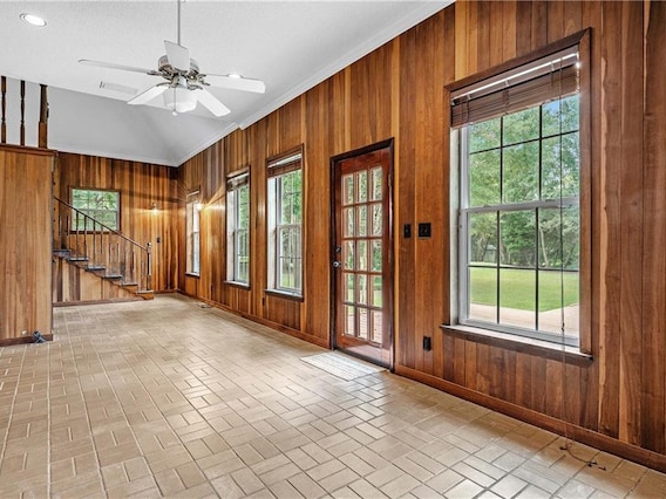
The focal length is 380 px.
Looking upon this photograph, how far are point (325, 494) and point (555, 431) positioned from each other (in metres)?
1.59

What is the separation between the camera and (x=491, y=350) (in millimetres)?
2829

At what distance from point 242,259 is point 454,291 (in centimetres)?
439

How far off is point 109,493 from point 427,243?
2.70 meters

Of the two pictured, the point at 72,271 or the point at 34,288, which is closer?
the point at 34,288

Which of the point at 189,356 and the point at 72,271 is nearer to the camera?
the point at 189,356

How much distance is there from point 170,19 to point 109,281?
6.34m

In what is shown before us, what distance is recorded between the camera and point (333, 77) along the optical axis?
4.40 meters

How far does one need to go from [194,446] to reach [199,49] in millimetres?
3752

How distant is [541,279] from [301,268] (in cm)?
297

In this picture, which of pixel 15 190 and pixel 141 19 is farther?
pixel 15 190

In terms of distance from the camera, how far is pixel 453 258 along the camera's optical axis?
3.14 m

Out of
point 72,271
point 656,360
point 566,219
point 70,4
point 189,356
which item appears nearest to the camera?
point 656,360

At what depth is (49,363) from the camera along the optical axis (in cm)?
379

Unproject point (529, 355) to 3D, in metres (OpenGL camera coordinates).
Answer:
(1.32, -0.72, -2.61)

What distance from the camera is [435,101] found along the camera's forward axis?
3.25 m

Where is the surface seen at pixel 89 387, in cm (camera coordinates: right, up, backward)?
(-207, -117, -317)

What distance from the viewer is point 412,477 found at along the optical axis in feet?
6.54

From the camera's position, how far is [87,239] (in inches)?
326

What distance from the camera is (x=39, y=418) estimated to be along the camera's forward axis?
8.45 feet

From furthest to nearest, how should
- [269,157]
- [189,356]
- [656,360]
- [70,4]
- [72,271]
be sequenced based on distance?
1. [72,271]
2. [269,157]
3. [189,356]
4. [70,4]
5. [656,360]

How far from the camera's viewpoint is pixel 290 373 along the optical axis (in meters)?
3.59

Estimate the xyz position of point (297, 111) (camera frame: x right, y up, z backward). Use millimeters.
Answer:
(-476, 1814, -5007)
